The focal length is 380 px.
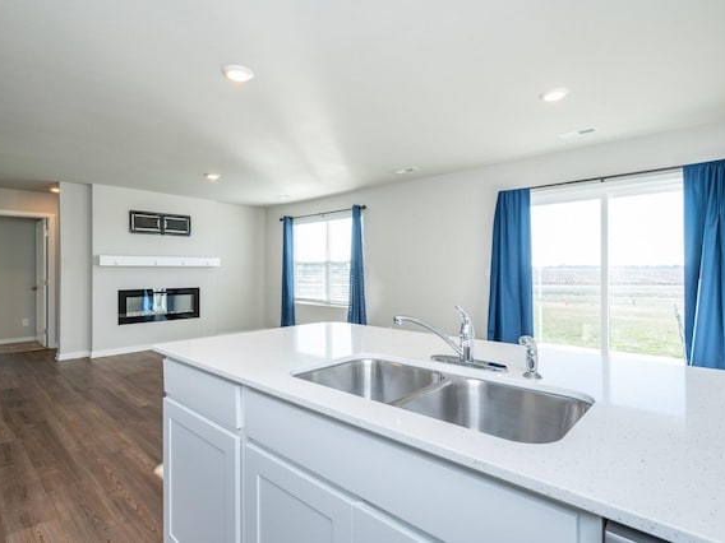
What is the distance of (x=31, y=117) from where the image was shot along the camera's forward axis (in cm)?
296

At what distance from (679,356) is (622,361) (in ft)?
8.79

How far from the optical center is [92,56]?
2.11m

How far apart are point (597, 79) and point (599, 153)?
151 centimetres

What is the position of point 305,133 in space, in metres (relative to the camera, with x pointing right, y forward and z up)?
(-0.51, 3.34, 1.22)

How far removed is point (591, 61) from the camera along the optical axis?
2.28 metres

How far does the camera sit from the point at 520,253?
4145 mm

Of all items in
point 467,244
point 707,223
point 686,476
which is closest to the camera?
point 686,476

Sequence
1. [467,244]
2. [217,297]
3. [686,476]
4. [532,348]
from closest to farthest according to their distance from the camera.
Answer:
[686,476] → [532,348] → [467,244] → [217,297]

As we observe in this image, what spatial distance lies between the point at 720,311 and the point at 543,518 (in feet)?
11.5

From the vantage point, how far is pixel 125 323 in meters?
5.60

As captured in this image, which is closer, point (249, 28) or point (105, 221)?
point (249, 28)

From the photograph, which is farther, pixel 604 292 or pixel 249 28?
pixel 604 292

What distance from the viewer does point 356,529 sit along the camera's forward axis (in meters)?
0.94

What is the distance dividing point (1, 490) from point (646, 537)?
10.2 ft

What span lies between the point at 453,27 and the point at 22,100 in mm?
2972

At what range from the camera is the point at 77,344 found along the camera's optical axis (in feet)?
17.4

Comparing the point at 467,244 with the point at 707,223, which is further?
the point at 467,244

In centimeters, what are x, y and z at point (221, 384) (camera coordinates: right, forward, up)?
(-52, 138, -41)

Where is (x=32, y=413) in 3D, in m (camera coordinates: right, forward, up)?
(-2.94, 3.29, -1.27)

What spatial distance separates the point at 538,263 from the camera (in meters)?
4.21

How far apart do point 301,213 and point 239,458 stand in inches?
228

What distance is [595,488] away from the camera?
0.65 m
